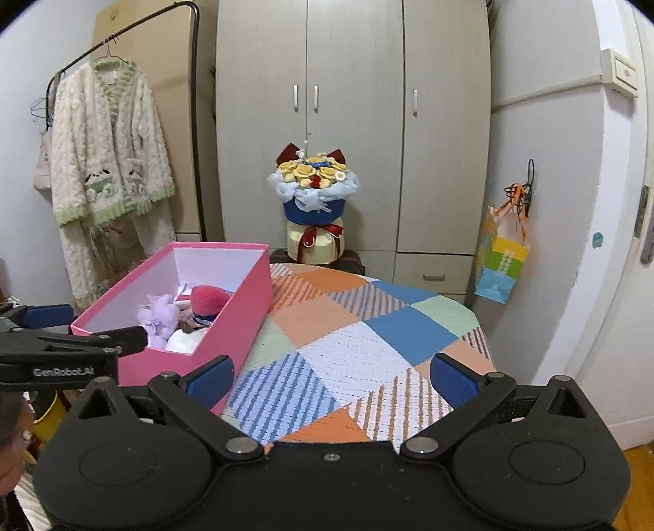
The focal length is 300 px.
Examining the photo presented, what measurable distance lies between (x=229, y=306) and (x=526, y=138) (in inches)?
37.89

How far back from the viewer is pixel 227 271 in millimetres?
538

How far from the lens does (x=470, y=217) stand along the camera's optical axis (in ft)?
3.67

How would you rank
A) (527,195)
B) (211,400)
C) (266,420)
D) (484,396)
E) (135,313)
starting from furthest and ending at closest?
(527,195) → (135,313) → (266,420) → (211,400) → (484,396)

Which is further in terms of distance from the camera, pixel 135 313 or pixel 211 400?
pixel 135 313

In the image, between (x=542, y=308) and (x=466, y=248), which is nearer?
(x=542, y=308)

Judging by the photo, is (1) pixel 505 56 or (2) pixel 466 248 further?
(2) pixel 466 248

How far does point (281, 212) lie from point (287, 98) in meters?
0.45

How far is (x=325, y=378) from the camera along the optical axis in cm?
39.7

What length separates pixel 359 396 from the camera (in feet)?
1.22

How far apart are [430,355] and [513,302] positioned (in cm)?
58.8

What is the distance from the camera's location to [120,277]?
1.15 meters

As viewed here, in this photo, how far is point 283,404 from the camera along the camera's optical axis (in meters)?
0.35

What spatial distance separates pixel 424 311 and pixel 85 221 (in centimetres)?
112.9

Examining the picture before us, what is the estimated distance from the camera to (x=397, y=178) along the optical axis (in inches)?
42.03

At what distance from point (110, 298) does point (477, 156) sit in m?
1.21

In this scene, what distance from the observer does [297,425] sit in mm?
328

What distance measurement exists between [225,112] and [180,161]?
0.34 meters

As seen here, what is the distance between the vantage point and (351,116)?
3.170 ft

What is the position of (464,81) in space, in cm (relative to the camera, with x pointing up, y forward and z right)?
(77.1, 86.2, 49.6)

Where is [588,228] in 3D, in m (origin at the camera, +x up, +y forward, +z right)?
(0.129, 0.468, 0.551)

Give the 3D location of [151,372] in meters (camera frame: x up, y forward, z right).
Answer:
(-0.092, 0.285, -0.196)

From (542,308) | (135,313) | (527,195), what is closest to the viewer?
(135,313)
